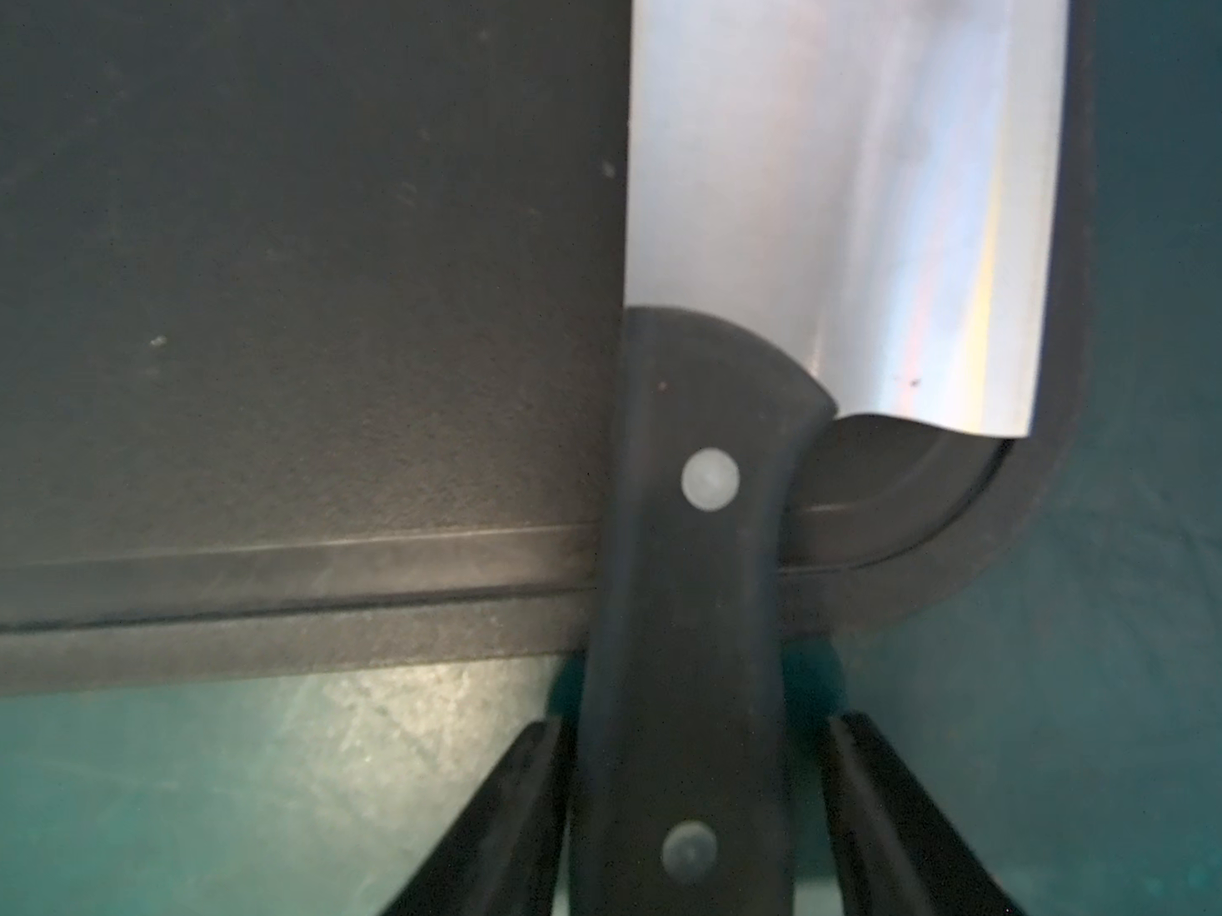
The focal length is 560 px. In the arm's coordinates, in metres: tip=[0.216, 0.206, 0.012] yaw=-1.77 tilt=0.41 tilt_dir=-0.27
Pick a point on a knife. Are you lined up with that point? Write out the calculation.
Knife: at (846, 105)
Spot straight below the gripper: (684, 771)
Error right in the picture ≈ 0.023 m
Error up in the picture ≈ 0.099 m
Picture right, in the arm's axes = (cos(yaw), sin(yaw)) = (cos(-1.77), sin(-1.77)) = (-0.198, -0.980)
Picture up, in the arm's axes = (-sin(yaw), cos(yaw)) = (0.980, -0.198)
Move = error right × picture right + error up × picture up = 0.023 × (-0.198, -0.980) + 0.099 × (0.980, -0.198) = (0.092, -0.042) m
Target = tip + move = (0.216, 0.206) + (0.092, -0.042) = (0.308, 0.164) m
Distance to move = √(0.092² + (-0.042)²) = 0.101 m
Lined up (within 0.02 m)? 0.101 ≥ 0.02, so no
